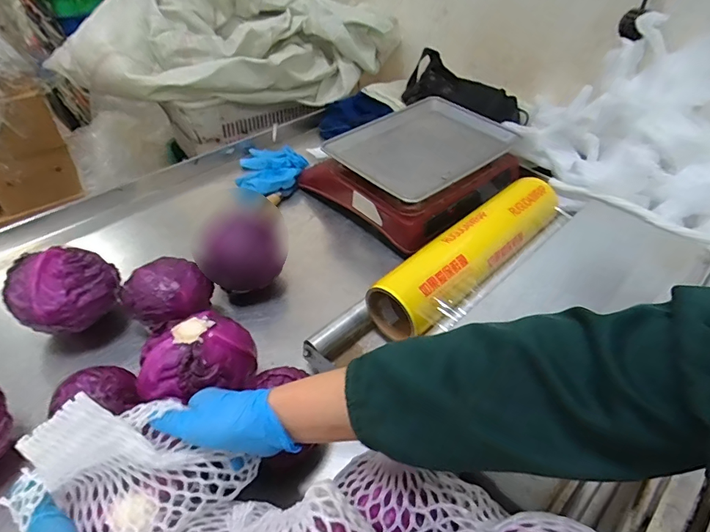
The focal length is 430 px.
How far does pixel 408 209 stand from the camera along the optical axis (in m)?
0.72

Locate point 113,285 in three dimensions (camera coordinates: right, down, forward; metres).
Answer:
(-0.340, 0.027, 0.611)

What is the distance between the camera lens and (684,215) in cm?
72.2

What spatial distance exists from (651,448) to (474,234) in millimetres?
412

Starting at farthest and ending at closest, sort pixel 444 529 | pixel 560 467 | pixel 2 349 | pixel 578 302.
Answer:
1. pixel 2 349
2. pixel 578 302
3. pixel 444 529
4. pixel 560 467

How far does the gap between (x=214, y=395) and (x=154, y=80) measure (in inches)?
38.59

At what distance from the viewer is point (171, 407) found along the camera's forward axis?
0.40 metres

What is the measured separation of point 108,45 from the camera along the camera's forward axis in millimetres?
1143

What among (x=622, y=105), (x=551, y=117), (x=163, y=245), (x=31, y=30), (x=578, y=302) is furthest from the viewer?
(x=31, y=30)

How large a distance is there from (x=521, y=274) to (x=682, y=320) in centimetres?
37.3

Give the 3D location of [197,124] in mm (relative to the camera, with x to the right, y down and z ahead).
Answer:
(-430, -388, 1185)

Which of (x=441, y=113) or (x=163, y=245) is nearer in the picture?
(x=163, y=245)

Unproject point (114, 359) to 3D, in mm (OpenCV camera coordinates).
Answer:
(-344, 133, 619)

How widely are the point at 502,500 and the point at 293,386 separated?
0.675 feet

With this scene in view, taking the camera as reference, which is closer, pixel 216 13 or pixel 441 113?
pixel 441 113

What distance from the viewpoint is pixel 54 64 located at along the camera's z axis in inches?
50.30

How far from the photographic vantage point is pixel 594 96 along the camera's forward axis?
921 millimetres

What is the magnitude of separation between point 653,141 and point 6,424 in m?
1.08

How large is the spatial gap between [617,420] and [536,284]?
351 millimetres

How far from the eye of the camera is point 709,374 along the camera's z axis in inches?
8.60

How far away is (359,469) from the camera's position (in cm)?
40.3

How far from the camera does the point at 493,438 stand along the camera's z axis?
296 millimetres

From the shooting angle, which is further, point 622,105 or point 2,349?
point 622,105
